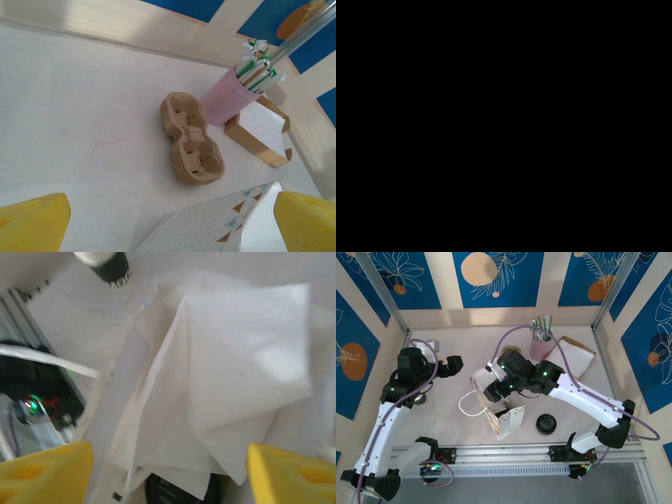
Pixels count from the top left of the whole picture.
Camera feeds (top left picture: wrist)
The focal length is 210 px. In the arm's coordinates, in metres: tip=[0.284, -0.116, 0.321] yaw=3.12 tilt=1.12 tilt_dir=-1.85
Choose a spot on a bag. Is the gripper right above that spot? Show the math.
Bag: pixel (210, 231)
Where the gripper would land: (80, 249)
Gap right in the picture ≈ 0.094 m
Gap up in the picture ≈ 0.005 m
Picture right, in the arm's axes = (cos(yaw), sin(yaw)) = (cos(3.12), sin(3.12)) = (-1.000, 0.022)
Picture up, in the arm's axes = (-sin(yaw), cos(yaw)) = (-0.022, -1.000)
Move = gap right · picture right + gap up · picture up = 0.094 · (-1.000, 0.022) + 0.005 · (-0.022, -1.000) = (-0.094, -0.003) m
New position = tip + move = (0.284, -0.116) + (-0.094, -0.003) = (0.190, -0.119) m
Length of the move = √((-0.094)² + (-0.003)²) = 0.094 m
Lined up (within 0.02 m)? 0.094 ≥ 0.02, so no
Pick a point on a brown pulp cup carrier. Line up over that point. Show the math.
Brown pulp cup carrier: pixel (191, 139)
Where the gripper would land: (80, 249)
Gap right in the picture ≈ 0.174 m
Gap up in the picture ≈ 0.203 m
Picture right, in the arm's axes = (cos(yaw), sin(yaw)) = (cos(3.12), sin(3.12)) = (-1.000, 0.022)
Picture up, in the arm's axes = (-sin(yaw), cos(yaw)) = (-0.022, -1.000)
Move = gap right · picture right + gap up · picture up = 0.174 · (-1.000, 0.022) + 0.203 · (-0.022, -1.000) = (-0.178, -0.199) m
New position = tip + move = (0.284, -0.116) + (-0.178, -0.199) = (0.106, -0.315) m
Length of the move = √((-0.178)² + (-0.199)²) = 0.267 m
Lined up before moving (within 0.02 m)? 0.267 ≥ 0.02, so no
